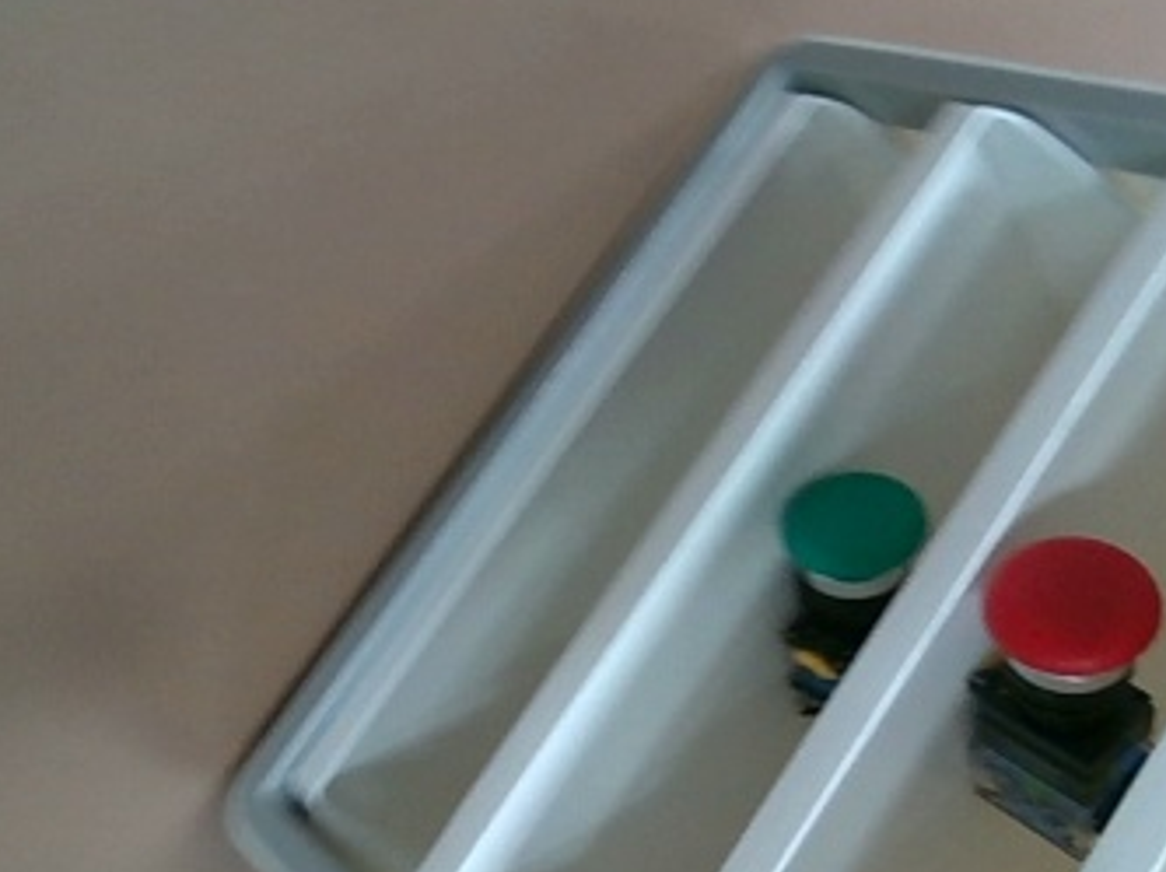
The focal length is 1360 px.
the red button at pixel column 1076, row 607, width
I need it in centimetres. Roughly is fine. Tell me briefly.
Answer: roughly 4 cm
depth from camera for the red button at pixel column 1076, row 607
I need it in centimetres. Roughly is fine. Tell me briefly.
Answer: Around 30 cm.
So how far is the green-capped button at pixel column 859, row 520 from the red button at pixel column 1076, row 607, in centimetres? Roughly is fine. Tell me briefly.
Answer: 8 cm or so.
